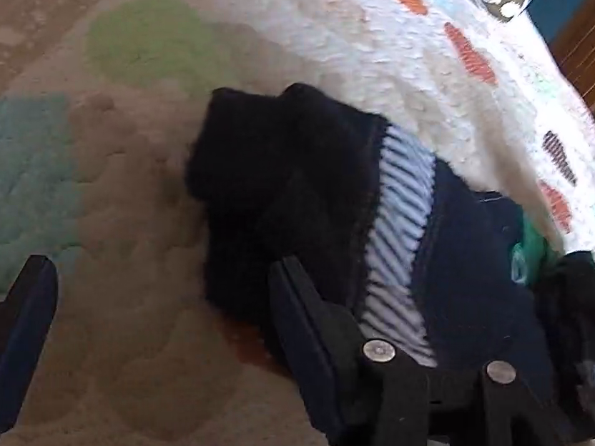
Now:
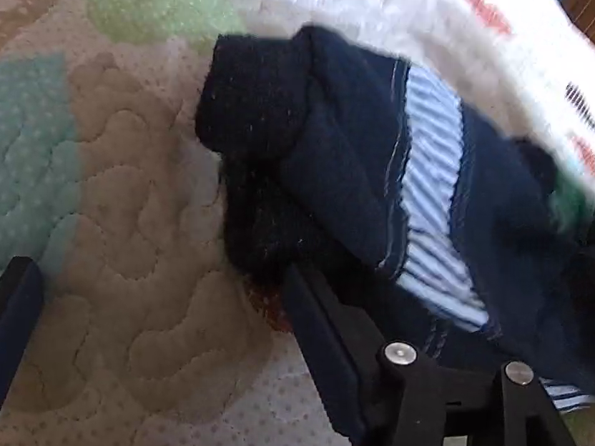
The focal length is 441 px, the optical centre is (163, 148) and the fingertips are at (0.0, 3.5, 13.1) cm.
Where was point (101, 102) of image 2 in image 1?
[100, 144]
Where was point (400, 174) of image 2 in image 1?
[368, 229]
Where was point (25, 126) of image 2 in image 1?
[30, 164]
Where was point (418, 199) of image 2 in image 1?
[382, 252]
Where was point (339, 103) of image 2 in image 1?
[316, 160]
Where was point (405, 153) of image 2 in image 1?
[374, 209]
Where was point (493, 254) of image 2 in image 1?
[451, 304]
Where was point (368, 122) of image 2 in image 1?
[342, 179]
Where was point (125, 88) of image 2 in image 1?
[121, 132]
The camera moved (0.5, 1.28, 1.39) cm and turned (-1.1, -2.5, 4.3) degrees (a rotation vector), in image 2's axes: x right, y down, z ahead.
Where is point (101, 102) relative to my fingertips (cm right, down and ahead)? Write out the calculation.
Match in image 1: (100, 144)
Lens distortion: small
With the camera's turn undone = (100, 144) rotated by (1.1, 2.5, -4.3) degrees = (119, 140)
Shift in y = 140 − 102 = 38 px
Pixels from centre = 140 − 148 = -8 px
Depth = (focal length × move down − pixels from centre × move ahead) ÷ shift = (441 × 1.28 − (-8) × 1.39) ÷ 38 = (564.48 − (-11.12)) ÷ 38 = 575.6 ÷ 38 = 15.1 cm
Right of the camera = (x − centre x) × depth ÷ focal length = (101 − 163) × 15.1 ÷ 441 = -2.1 cm
Down from the camera = (y − centre y) × depth ÷ focal length = (102 − 148) × 15.1 ÷ 441 = -1.6 cm
From the fingertips = (right, down, depth) − fingertips = (-2.1, -1.6, 15.1) − (0.0, 3.5, 13.1) = (-2.1, -5.1, 2.0) cm
Would closing now pinch that exact spot? no
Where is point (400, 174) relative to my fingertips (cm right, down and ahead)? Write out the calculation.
Match in image 1: (368, 229)
Lens distortion: too large to triangulate
Depth by eye ≈ 13.9 cm
Right of the camera ≈ 8.4 cm
Down from the camera ≈ 0.9 cm
From the fingertips = (right, down, depth) − fingertips = (8.4, 0.9, 13.9) − (0.0, 3.5, 13.1) = (8.4, -2.6, 0.8) cm
Would closing now pinch that exact spot? no
